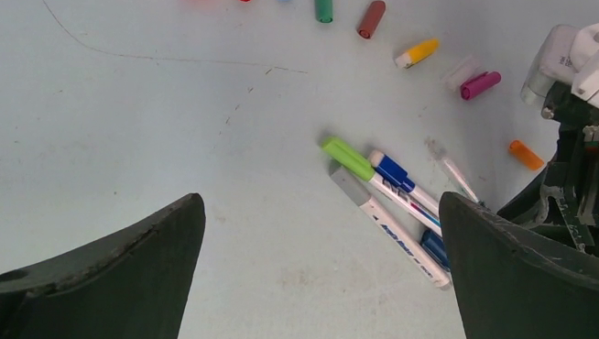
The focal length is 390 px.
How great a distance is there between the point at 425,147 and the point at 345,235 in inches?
3.81

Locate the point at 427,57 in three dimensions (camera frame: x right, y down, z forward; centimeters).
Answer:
(10.3, -9.0, 30.7)

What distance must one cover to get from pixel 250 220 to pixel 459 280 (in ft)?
0.518

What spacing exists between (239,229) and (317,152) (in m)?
0.075

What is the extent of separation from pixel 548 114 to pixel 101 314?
0.626 ft

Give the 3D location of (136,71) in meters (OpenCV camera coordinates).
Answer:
(-0.102, -0.062, 0.251)

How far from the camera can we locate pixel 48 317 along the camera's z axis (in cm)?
7.1

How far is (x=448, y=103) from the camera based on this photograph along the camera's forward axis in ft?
1.036

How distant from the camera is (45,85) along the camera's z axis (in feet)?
0.775

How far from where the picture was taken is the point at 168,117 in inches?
9.96

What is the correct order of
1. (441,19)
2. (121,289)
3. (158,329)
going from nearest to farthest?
(121,289), (158,329), (441,19)

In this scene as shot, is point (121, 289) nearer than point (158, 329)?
Yes

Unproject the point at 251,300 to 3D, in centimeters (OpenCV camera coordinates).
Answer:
(-3.0, 8.2, 25.3)

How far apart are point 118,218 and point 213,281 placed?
67 millimetres

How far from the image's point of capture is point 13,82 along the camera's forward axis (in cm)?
23.2

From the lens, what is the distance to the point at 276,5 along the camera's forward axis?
28.4 centimetres

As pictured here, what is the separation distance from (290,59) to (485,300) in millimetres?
218

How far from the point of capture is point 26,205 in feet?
0.742

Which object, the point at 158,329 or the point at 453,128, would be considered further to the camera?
the point at 453,128

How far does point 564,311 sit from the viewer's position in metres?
0.069

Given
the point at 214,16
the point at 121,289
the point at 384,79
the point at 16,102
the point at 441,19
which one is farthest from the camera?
the point at 441,19

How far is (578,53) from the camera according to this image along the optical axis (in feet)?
0.549

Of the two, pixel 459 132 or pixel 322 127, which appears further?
pixel 459 132
